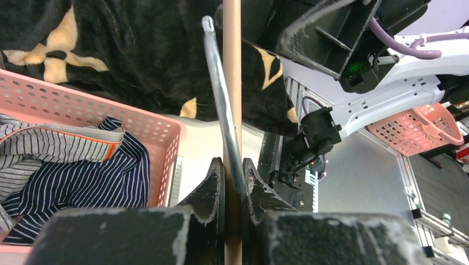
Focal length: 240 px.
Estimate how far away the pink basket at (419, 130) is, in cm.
88.4
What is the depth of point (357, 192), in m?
0.668
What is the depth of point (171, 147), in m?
0.412
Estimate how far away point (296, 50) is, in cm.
15.6
